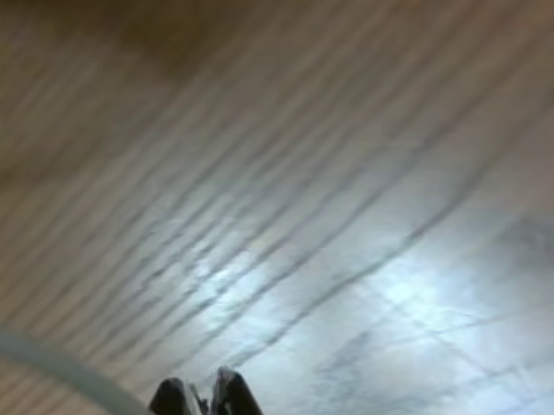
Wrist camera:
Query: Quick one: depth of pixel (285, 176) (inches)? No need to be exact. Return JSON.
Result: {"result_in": 6}
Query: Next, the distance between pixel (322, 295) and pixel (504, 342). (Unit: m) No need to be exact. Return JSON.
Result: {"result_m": 0.06}
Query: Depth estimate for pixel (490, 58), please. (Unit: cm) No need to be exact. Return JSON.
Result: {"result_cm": 15}
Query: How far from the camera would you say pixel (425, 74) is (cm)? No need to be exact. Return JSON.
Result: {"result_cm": 15}
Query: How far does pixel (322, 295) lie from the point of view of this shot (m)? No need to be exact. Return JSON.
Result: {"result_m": 0.17}
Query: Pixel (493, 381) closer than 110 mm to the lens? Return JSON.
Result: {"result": false}
